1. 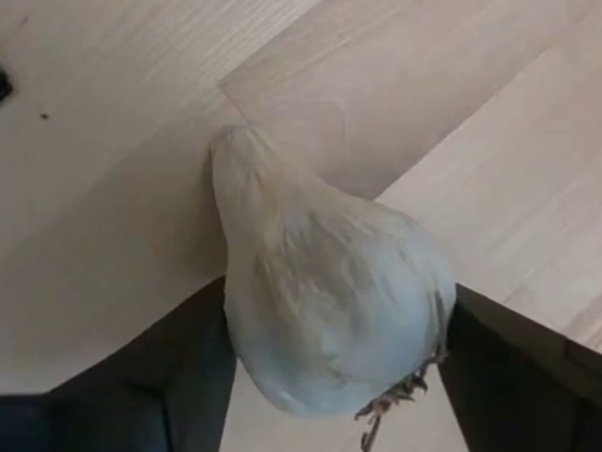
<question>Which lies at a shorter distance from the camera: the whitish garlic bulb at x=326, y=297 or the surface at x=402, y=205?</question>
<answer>whitish garlic bulb at x=326, y=297</answer>
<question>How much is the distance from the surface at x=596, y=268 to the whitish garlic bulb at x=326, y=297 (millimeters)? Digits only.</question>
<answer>99</answer>
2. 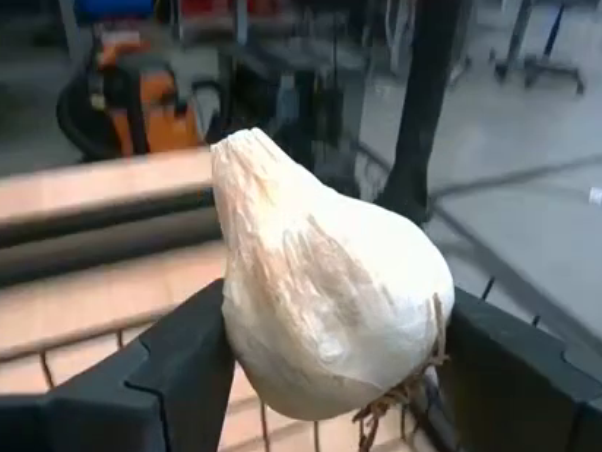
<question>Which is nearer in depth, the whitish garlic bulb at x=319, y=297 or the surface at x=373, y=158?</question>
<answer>whitish garlic bulb at x=319, y=297</answer>
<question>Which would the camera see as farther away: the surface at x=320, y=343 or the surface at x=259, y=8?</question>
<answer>surface at x=259, y=8</answer>
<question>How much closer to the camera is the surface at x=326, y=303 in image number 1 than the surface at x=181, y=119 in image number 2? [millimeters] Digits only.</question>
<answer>1763</answer>
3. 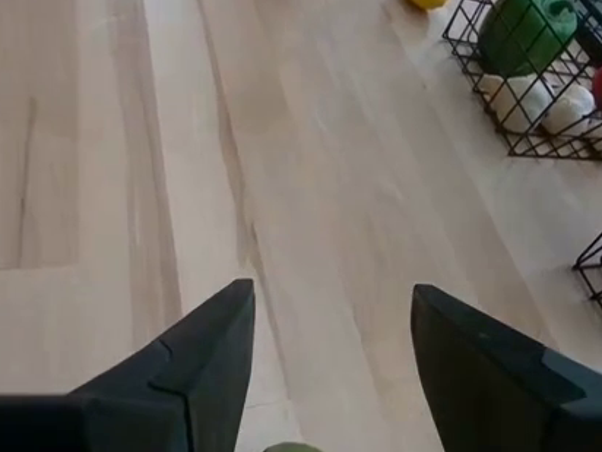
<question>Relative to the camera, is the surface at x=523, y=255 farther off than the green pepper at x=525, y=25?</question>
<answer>no</answer>
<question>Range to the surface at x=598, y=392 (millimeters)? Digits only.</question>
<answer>62</answer>
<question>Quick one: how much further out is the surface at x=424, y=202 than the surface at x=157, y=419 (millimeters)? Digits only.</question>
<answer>291</answer>
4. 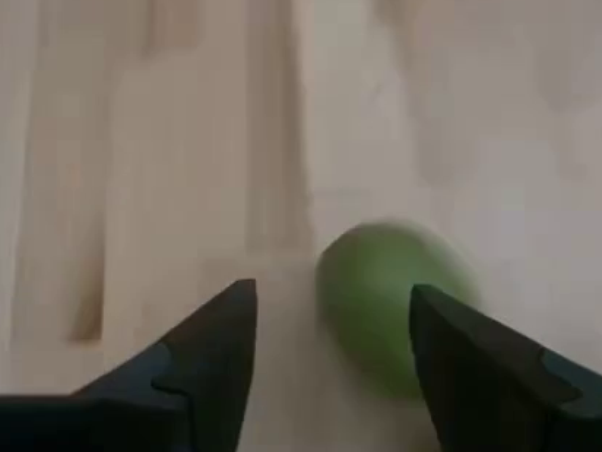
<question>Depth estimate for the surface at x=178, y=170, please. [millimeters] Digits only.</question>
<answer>212</answer>
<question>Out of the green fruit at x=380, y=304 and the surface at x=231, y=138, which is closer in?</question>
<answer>green fruit at x=380, y=304</answer>
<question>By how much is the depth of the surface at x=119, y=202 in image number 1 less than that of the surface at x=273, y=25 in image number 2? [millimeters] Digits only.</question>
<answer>3108</answer>
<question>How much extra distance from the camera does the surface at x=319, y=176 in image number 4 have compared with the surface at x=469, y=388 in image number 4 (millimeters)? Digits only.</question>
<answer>118</answer>
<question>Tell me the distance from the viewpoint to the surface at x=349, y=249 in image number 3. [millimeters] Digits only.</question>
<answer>293</answer>
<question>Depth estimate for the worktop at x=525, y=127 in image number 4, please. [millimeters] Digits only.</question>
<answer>183</answer>
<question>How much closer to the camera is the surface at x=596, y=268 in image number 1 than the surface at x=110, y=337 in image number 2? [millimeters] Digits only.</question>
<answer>200</answer>
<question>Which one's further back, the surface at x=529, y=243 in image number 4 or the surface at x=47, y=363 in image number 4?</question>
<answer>surface at x=47, y=363 in image number 4</answer>
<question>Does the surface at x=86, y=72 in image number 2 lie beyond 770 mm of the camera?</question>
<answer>yes</answer>
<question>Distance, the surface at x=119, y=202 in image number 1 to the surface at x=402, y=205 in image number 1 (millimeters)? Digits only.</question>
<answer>72</answer>
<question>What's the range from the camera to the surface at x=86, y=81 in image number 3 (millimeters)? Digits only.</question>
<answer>292</answer>
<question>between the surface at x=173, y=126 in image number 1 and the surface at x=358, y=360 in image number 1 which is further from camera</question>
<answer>surface at x=173, y=126 in image number 1</answer>
